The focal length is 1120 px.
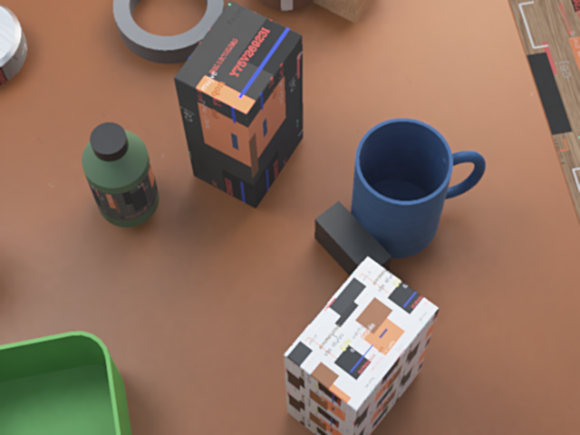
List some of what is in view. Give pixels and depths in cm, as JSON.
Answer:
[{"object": "block", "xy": [348, 239], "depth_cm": 95.7}, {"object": "box", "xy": [358, 353], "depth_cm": 79.3}]

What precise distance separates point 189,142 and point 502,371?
0.33 metres

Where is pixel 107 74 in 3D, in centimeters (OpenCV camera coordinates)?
(-17.6, -13.7, 107.8)

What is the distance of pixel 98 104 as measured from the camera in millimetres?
1064

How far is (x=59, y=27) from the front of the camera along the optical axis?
1.10 metres

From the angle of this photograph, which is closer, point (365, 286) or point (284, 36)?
point (365, 286)

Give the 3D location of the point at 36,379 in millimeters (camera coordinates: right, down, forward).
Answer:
(-214, 137, 948)

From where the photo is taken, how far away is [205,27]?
3.511 feet

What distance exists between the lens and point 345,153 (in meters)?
1.04

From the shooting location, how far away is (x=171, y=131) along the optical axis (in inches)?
41.36

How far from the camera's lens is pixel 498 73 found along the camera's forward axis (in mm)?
1072

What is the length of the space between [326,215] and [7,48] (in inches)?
13.59

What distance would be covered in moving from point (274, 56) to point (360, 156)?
113mm

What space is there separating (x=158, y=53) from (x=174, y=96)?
0.143 feet

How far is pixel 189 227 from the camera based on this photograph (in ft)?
3.31

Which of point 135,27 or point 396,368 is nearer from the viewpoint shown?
point 396,368

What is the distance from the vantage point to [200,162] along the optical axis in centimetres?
99.4

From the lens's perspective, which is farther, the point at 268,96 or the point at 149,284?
the point at 149,284
